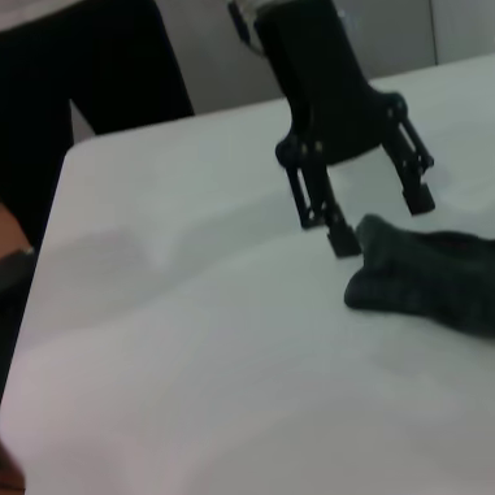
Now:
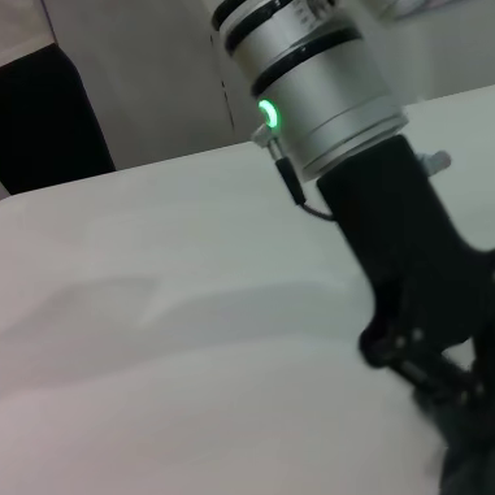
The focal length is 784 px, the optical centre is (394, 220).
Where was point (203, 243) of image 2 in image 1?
[270, 197]
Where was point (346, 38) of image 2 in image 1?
moved
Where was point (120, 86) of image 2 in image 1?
[196, 21]
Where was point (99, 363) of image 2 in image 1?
[169, 313]
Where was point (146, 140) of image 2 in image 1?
[220, 76]
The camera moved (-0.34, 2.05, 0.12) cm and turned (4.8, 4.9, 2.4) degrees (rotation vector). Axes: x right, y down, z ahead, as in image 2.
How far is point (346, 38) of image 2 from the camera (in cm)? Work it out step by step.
Same point in image 1: it moved, so can't triangulate
Depth by eye ≈ 33.7 cm
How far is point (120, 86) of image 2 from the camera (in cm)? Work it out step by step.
Same point in image 1: (196, 21)
Lens distortion: small
Without the rotation = (196, 21) rotated by (-4.8, -4.9, -2.4) degrees = (120, 95)
Shift in y = 95 - 86 = 9 px, too small to triangulate
Depth by eye ≈ 179.4 cm
